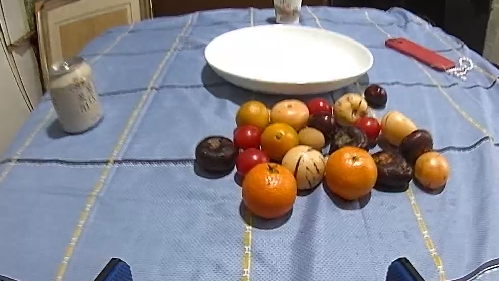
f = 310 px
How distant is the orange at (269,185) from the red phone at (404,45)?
50.4 cm
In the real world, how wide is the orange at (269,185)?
4.3 cm
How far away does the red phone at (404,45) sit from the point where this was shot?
54.9 cm
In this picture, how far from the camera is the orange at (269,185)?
24.2 cm
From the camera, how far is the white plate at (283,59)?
48.1 cm
